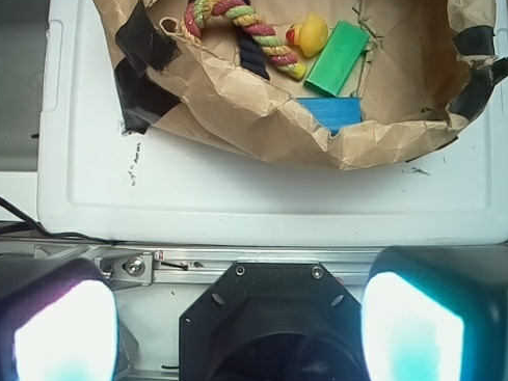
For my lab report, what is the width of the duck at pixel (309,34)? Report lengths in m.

0.029 m

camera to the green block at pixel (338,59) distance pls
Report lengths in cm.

27.7 cm

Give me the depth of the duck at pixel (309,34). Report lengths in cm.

27.3 cm

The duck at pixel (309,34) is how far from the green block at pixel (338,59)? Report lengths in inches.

1.2 in

